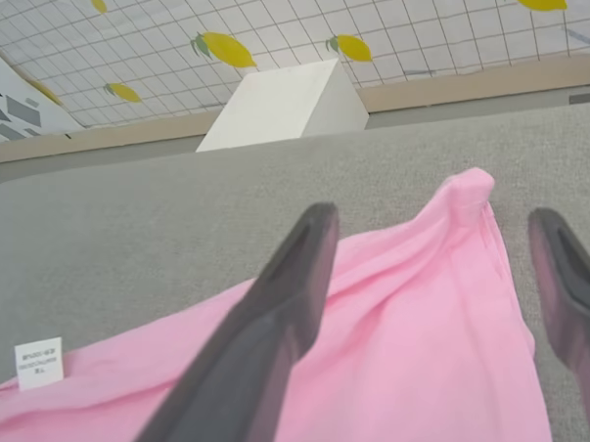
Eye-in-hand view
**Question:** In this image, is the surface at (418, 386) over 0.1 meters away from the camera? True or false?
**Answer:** true

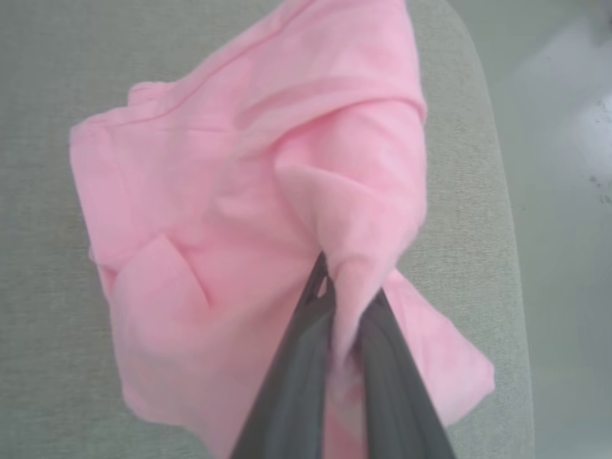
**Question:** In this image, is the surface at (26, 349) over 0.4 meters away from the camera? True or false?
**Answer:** false

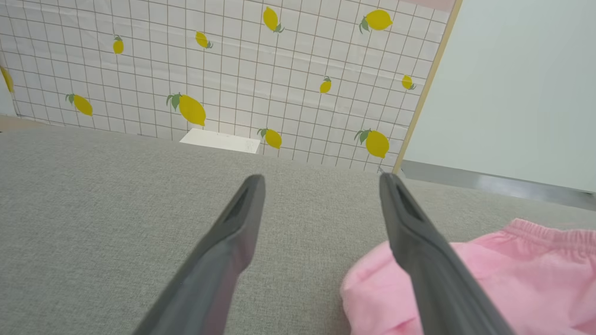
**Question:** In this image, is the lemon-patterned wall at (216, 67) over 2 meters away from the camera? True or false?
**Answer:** false

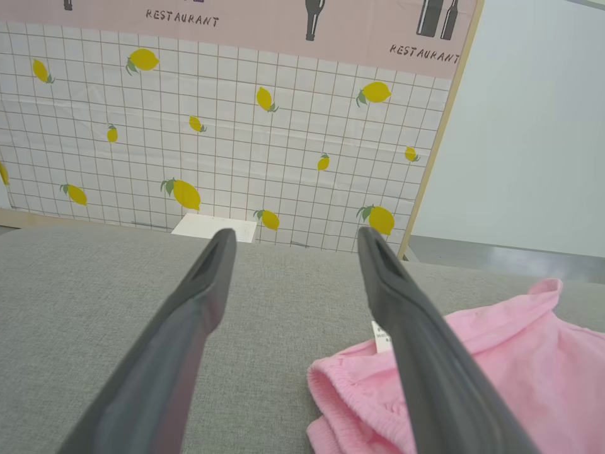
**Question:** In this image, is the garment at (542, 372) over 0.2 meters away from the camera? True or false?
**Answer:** true

